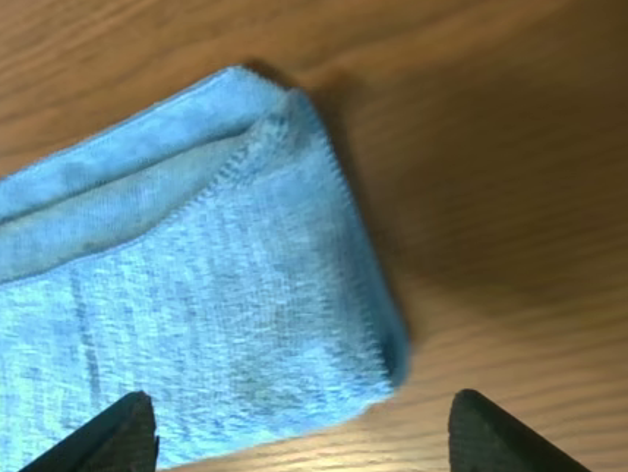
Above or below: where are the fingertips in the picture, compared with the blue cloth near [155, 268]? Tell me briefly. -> The fingertips appear below the blue cloth near [155, 268] in the picture.
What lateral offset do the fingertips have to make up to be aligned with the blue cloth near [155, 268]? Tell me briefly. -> Estimate: 2.3 inches left.
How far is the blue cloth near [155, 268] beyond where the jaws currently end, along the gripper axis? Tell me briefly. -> About 3.9 inches along the axis.
